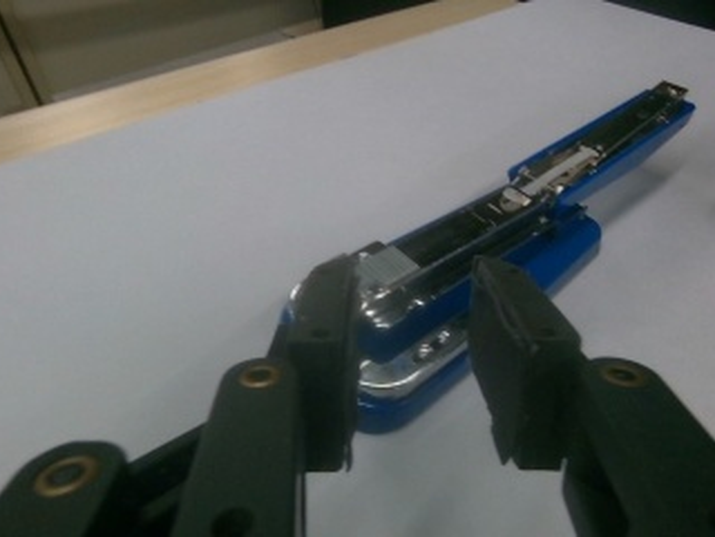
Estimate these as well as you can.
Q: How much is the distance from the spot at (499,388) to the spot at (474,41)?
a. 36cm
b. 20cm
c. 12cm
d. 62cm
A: a. 36cm
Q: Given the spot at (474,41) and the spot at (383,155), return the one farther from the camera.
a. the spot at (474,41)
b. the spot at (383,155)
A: a. the spot at (474,41)
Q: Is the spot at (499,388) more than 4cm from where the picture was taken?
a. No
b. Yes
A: b. Yes
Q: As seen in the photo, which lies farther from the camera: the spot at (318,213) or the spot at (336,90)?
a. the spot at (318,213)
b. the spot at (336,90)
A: b. the spot at (336,90)
